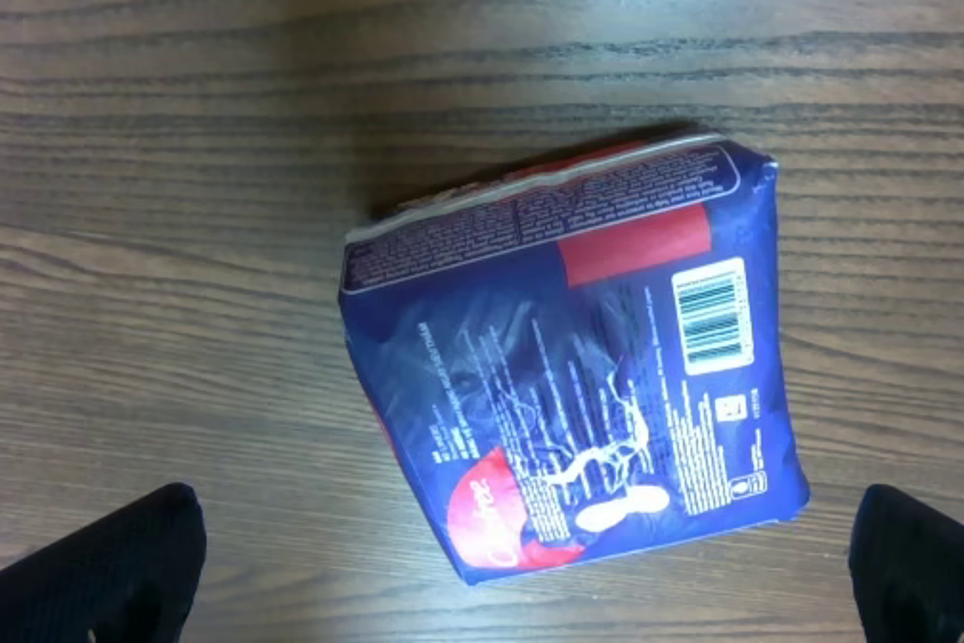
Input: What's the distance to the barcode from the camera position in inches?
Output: The depth of the barcode is 6.3 in.
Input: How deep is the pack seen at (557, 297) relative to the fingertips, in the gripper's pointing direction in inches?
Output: The axial distance from the jaws to the pack is 2.9 in.
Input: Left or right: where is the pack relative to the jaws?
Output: To center on the pack, the arm must translate right.
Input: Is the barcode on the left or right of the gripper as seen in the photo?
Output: In the photo, the barcode is found to the right of the gripper.
